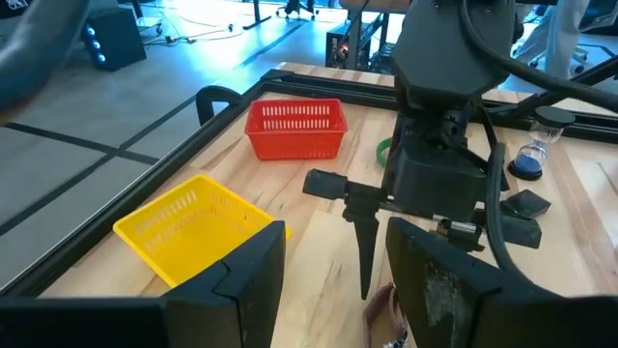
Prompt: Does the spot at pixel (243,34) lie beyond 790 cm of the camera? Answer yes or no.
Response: no

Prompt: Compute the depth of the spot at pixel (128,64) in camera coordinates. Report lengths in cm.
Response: 330

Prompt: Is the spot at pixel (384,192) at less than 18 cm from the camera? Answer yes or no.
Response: no

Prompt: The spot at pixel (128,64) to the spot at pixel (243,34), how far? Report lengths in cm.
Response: 153

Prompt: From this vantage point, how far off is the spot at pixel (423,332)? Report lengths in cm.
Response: 8

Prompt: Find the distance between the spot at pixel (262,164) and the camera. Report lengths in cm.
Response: 49

